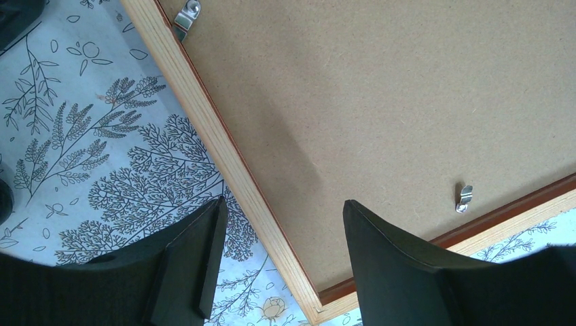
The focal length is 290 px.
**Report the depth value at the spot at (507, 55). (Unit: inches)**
About 6.7 in.

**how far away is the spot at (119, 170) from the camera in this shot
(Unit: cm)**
I'd say 17.5 cm.

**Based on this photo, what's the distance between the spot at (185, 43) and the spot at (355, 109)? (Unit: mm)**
It comes to 100 mm.

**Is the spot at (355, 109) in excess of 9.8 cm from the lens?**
Yes

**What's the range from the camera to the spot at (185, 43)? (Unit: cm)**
Approximately 15.1 cm.

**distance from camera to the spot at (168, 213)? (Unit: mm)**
Approximately 186 mm.

